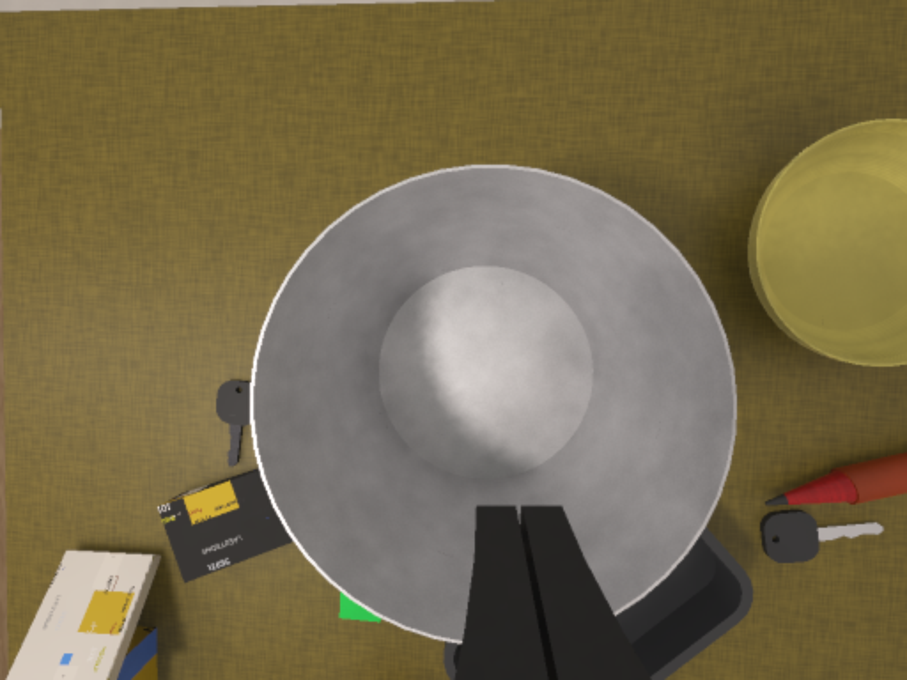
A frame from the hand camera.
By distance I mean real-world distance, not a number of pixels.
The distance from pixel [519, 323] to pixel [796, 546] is 0.19 m.
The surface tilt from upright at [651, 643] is 1°.
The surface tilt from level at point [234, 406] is 0°.
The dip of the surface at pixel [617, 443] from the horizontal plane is 77°.
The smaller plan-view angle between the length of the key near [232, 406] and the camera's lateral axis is 82°.
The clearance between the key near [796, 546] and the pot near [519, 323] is 0.11 m.
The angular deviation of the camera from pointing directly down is 4°.
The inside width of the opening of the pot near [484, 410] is 0.15 m.
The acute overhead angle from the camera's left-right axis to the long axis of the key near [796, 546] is 8°.
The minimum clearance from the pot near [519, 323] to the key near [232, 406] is 0.07 m.
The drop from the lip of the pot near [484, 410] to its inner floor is 0.10 m.
